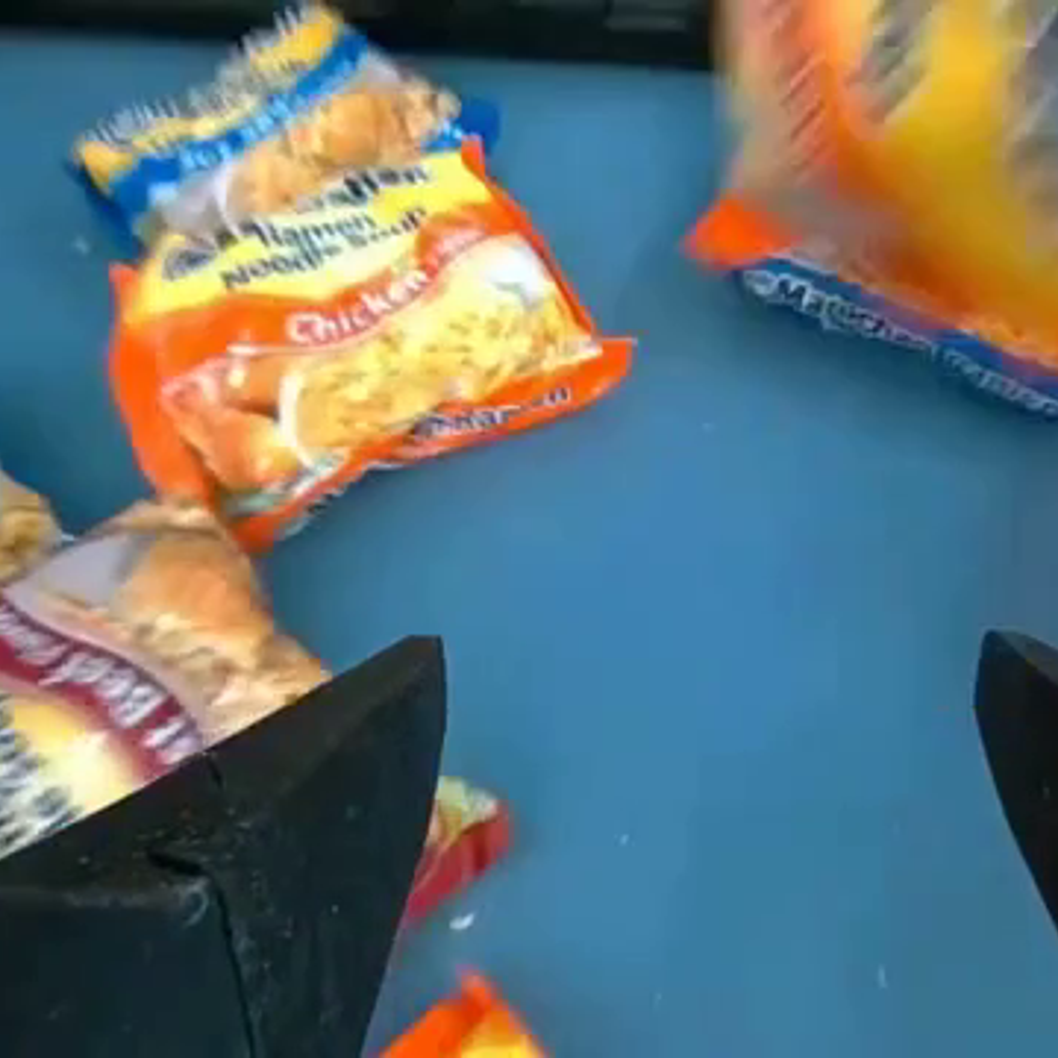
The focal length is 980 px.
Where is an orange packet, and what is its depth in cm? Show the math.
Position in the image: (351, 339)
Edge pixels: (127, 428), (542, 247)
Apparent span = sqrt((542 - 127)^2 + (428 - 247)^2) = 453 px
Real span ≈ 13.3 cm
Distance from the camera = focal length * real span / apparent span = 980 * 13.3 / 453 = 28.8 cm
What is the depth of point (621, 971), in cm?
22.7
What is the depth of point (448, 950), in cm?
23.1
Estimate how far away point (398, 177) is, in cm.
31.7
